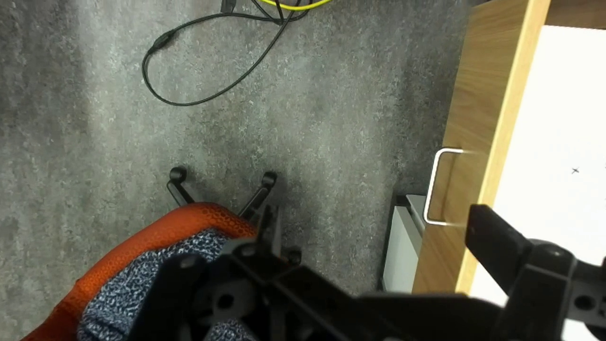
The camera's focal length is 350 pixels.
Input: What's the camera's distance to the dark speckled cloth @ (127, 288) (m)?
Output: roughly 0.833 meters
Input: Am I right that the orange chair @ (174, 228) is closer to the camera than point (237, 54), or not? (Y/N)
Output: Y
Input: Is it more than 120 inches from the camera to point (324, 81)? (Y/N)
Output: N
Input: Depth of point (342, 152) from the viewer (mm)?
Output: roughly 1281 millimeters
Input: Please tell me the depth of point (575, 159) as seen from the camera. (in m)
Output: roughly 0.455 meters
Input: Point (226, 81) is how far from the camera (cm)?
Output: roughly 122.9 centimeters
